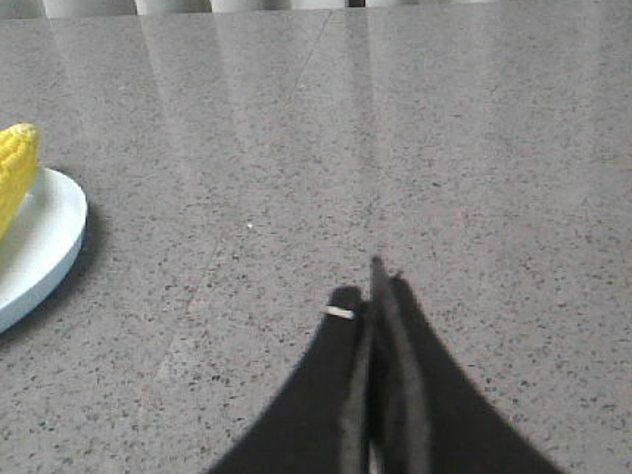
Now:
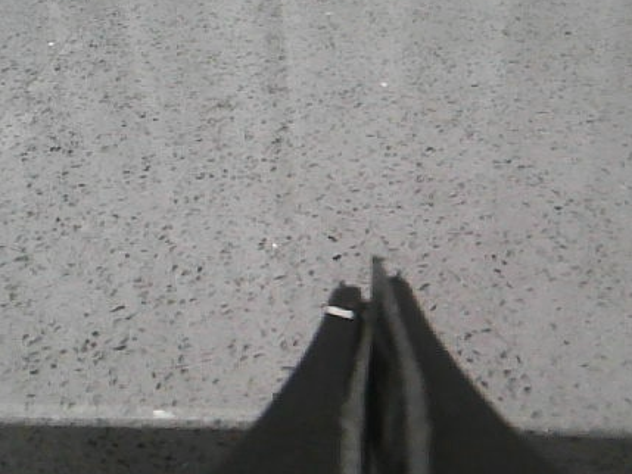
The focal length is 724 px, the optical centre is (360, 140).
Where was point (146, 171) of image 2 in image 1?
hidden
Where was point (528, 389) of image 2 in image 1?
out of view
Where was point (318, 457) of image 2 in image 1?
on the gripper
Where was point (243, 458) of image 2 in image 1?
on the gripper
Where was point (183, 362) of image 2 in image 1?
out of view
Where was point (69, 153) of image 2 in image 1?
[227, 383]
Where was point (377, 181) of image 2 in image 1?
hidden
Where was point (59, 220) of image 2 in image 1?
hidden
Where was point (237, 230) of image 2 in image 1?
hidden
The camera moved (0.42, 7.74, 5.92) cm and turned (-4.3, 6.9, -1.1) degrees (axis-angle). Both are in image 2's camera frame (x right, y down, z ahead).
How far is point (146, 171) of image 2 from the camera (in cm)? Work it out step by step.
Same point in image 1: hidden, so can't triangulate
Depth ≈ 25.2 cm
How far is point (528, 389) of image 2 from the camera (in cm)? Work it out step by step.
Same point in image 1: out of view, so can't triangulate
Depth ≈ 17.6 cm
